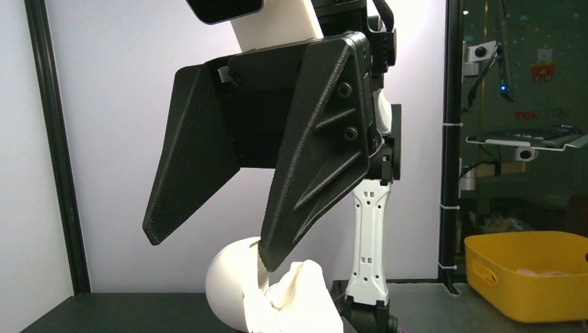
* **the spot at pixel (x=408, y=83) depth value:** 74 centimetres
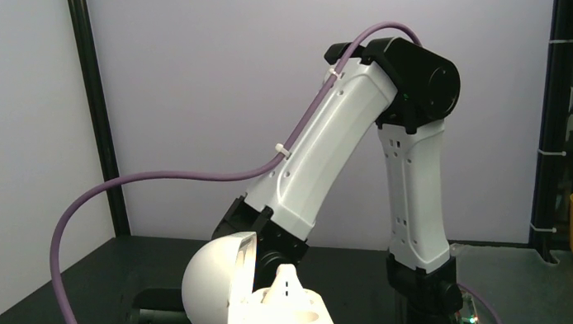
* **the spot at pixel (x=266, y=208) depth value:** 31 centimetres
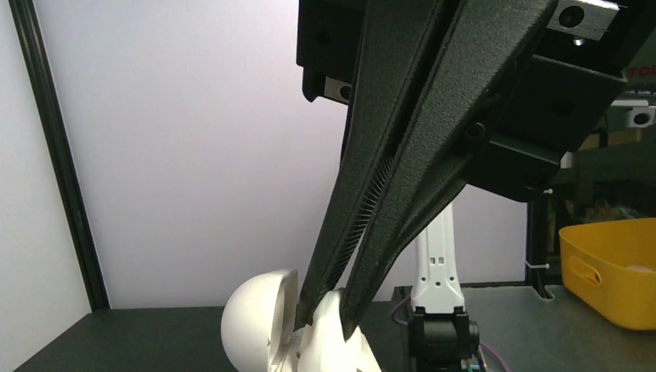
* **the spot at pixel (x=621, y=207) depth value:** 249 centimetres
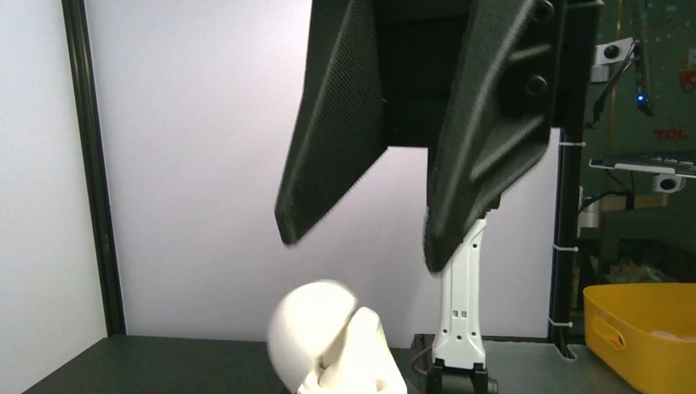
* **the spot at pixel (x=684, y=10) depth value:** 216 centimetres
